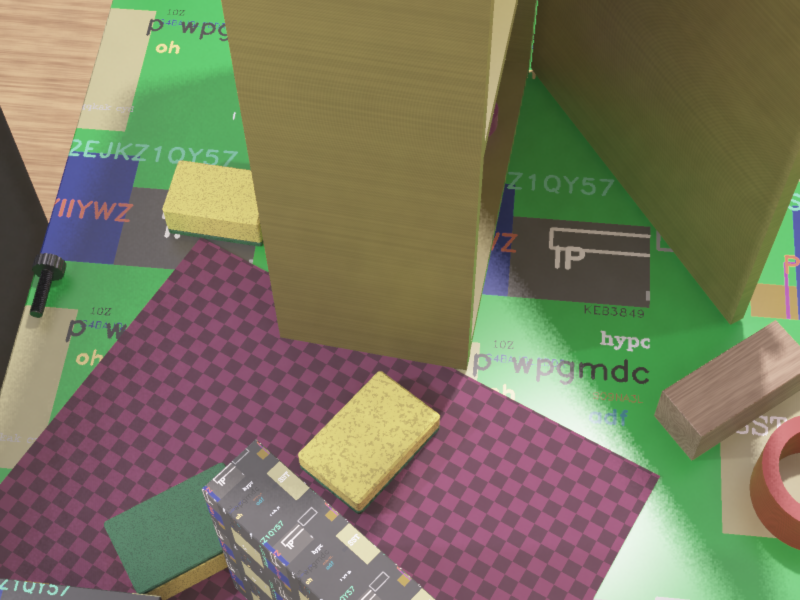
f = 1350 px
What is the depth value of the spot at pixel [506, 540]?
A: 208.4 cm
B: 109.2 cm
B
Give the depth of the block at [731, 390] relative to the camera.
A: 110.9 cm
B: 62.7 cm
A
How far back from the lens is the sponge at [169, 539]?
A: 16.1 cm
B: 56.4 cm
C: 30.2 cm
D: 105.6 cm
D
